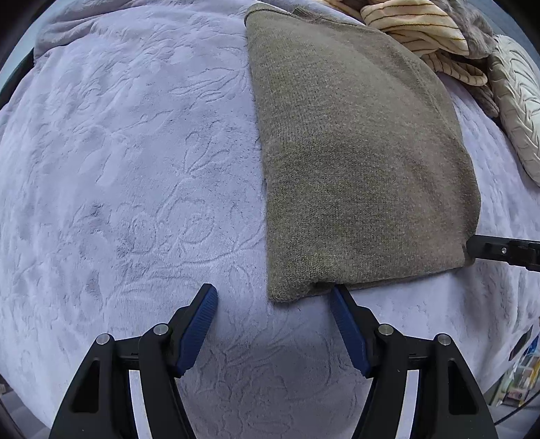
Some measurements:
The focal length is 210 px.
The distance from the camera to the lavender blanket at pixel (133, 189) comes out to 5 inches.
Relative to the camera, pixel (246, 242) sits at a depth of 5 inches.
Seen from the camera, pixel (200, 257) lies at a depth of 5 inches.
